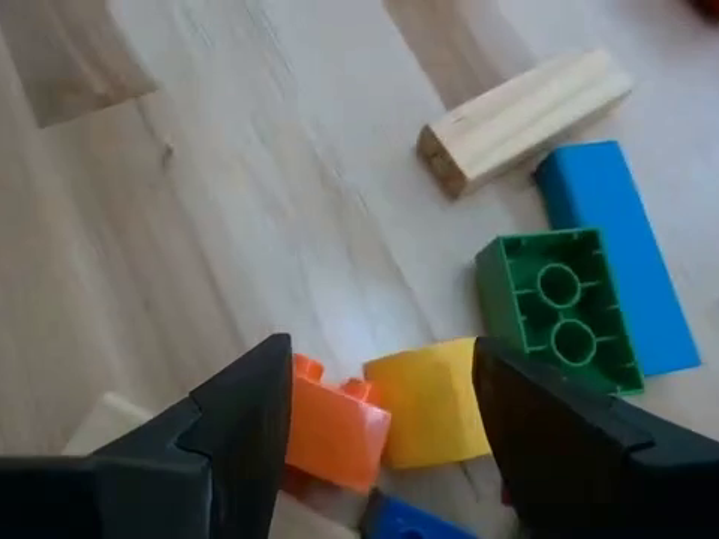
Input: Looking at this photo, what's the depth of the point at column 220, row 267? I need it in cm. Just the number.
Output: 14.8
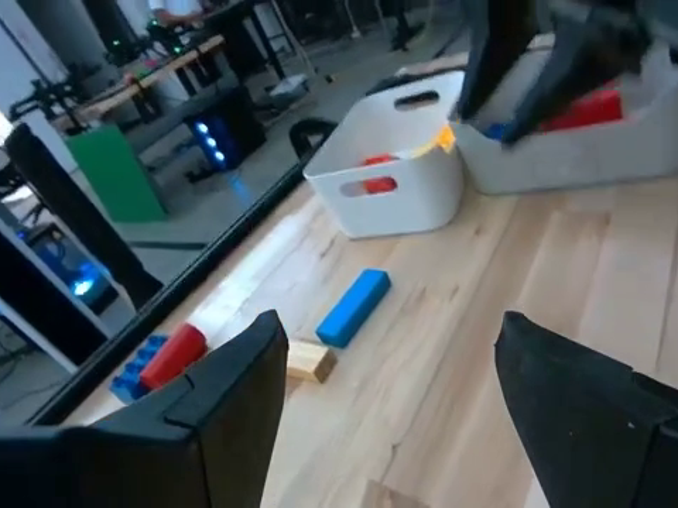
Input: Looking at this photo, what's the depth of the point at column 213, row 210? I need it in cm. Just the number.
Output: 338.7
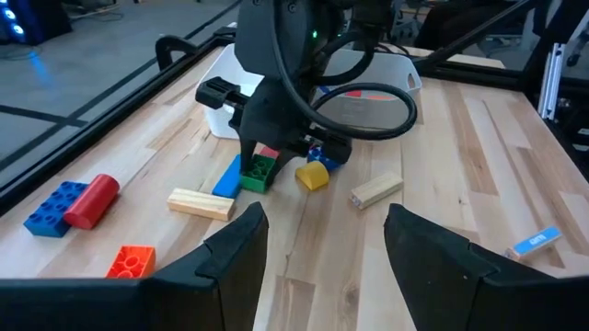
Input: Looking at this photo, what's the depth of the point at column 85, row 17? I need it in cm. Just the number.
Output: 365.6
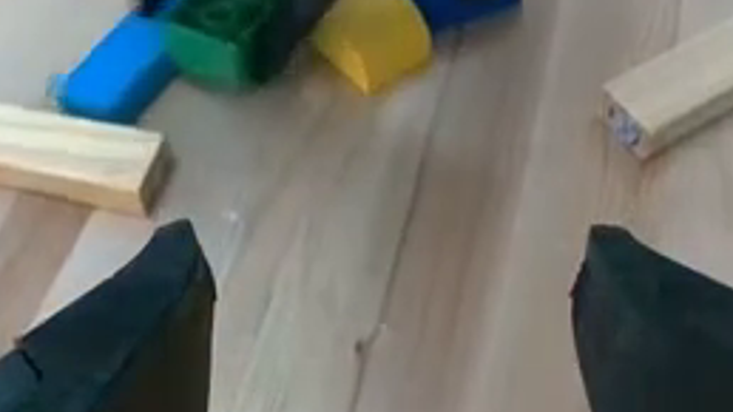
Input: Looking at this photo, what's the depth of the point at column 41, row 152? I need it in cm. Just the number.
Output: 29.2
